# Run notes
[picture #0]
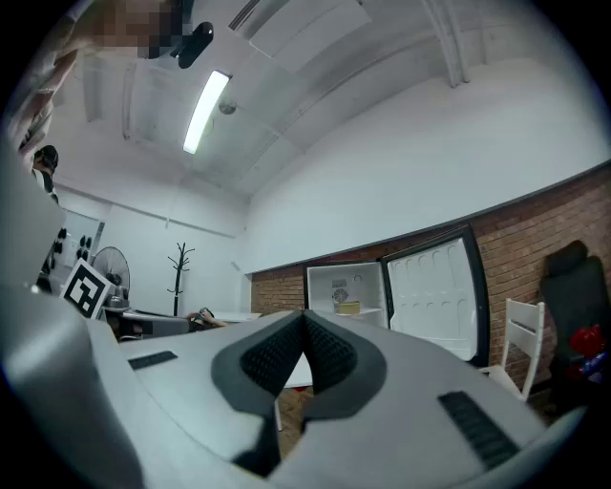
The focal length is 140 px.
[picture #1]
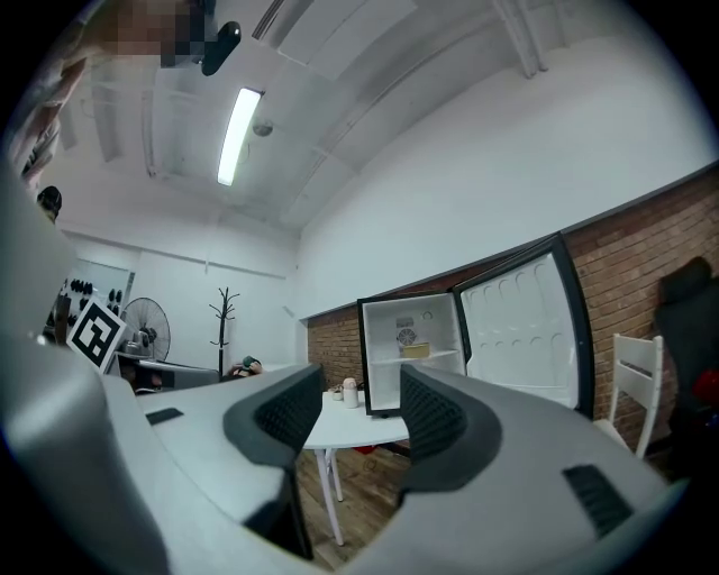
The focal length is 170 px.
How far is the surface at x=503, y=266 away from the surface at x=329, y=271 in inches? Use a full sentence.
The surface at x=503, y=266 and the surface at x=329, y=271 sit about 70.1 inches from each other.

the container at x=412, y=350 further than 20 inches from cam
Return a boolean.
true

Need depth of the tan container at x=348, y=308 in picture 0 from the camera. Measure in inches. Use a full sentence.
Measured from the camera, the tan container at x=348, y=308 in picture 0 is 24.8 inches away.

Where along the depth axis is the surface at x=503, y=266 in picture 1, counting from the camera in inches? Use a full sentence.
From where the picture was taken, the surface at x=503, y=266 in picture 1 is about 16.2 inches away.

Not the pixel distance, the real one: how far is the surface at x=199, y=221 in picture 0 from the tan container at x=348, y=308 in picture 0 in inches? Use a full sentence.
The distance of the surface at x=199, y=221 in picture 0 from the tan container at x=348, y=308 in picture 0 is about 100.0 inches.

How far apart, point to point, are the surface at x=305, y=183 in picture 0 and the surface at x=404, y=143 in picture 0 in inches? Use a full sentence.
Going straight from the surface at x=305, y=183 in picture 0 to the surface at x=404, y=143 in picture 0 covers 46.5 inches.

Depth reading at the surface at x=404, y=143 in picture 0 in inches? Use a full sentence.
In camera coordinates, the surface at x=404, y=143 in picture 0 has a depth of 38.8 inches.

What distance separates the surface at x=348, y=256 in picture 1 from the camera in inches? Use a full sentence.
The distance from the camera to the surface at x=348, y=256 in picture 1 is 69.8 inches.

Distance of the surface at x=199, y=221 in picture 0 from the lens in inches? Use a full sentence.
Measured from the camera, the surface at x=199, y=221 in picture 0 is 81.3 inches away.

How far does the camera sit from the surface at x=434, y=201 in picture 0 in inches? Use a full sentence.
The depth of the surface at x=434, y=201 in picture 0 is 31.4 inches.

